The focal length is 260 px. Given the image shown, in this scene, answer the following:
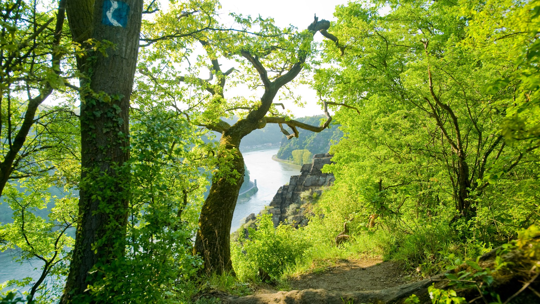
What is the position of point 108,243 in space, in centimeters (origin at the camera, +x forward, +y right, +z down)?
(269, -165, 94)

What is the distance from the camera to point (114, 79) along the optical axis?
9.83ft

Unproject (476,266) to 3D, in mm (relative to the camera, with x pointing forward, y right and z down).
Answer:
(1503, 1179, 655)

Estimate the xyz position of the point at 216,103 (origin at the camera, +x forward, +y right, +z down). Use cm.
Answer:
(636, -129, -117)

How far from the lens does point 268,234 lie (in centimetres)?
588

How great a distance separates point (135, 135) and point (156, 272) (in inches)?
51.4

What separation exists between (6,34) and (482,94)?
19.1ft

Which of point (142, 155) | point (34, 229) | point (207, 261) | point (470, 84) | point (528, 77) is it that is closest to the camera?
point (528, 77)

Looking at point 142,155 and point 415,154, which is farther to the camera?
point 415,154

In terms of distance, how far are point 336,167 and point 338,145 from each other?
5.36 ft

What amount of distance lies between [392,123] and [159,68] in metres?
5.33

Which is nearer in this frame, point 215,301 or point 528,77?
point 528,77

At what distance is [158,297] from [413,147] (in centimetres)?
521

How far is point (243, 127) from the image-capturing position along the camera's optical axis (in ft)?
23.3

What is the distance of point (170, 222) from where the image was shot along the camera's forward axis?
7.97ft

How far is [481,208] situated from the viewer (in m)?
3.81

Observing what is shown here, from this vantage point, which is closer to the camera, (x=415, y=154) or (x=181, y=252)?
(x=181, y=252)

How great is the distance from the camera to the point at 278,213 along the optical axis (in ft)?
91.5

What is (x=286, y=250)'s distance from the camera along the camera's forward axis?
19.1ft

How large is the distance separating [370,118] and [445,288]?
25.7 ft

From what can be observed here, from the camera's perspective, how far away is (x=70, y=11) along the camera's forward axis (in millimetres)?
3225

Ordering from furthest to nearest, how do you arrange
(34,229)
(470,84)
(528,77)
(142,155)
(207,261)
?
(34,229) → (207,261) → (470,84) → (142,155) → (528,77)

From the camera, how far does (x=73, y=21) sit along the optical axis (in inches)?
128
